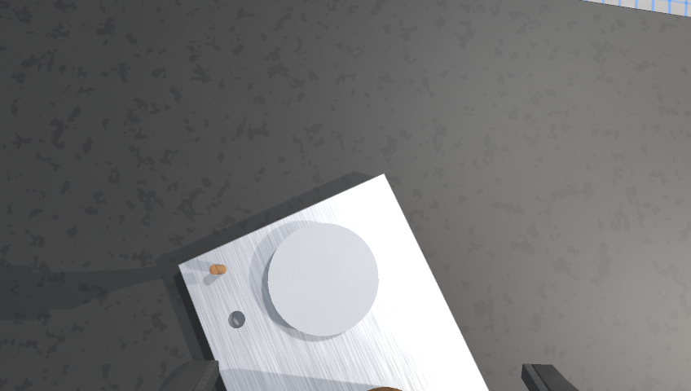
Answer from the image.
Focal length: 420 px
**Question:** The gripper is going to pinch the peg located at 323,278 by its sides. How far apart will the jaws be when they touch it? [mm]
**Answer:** 51 mm.

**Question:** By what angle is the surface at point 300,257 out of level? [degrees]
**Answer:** 0 degrees.

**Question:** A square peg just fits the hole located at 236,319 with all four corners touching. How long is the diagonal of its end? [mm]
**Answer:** 8 mm.

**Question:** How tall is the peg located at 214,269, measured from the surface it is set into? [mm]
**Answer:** 12 mm.

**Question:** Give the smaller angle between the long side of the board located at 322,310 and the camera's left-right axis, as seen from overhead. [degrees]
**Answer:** 65 degrees.

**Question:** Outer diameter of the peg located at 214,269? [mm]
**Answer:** 5 mm.

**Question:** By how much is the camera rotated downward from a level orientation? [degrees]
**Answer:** 80 degrees.

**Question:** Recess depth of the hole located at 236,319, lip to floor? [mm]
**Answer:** 9 mm.

